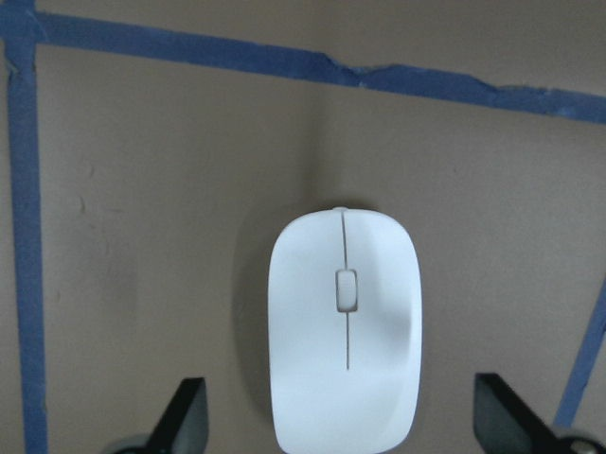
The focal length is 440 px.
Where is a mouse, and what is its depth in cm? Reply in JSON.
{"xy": [346, 317], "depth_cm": 16.0}
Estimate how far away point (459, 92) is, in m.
0.159
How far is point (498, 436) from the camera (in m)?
0.127
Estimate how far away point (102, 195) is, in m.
0.162
